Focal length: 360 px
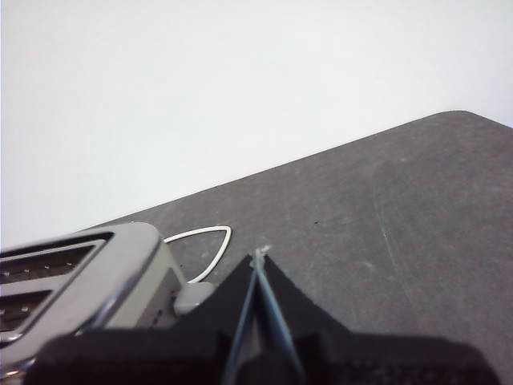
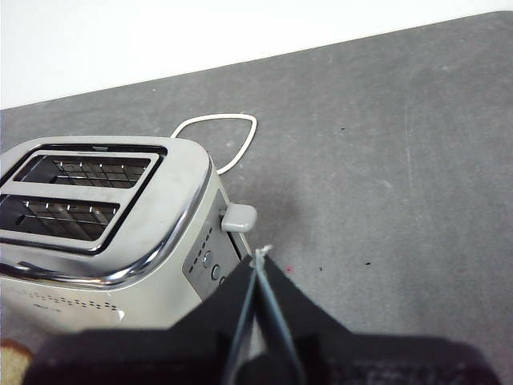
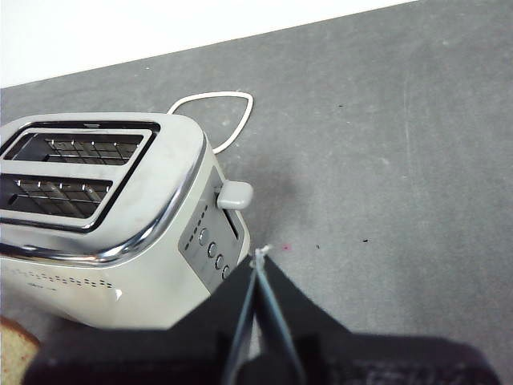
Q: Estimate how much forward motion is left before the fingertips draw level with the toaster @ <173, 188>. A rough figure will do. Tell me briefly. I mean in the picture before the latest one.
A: I'd say 15 centimeters.
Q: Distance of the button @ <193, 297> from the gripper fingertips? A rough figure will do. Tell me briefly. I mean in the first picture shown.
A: Around 16 centimeters to the button @ <193, 297>.
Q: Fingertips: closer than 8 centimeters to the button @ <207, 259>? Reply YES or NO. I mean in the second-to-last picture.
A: NO.
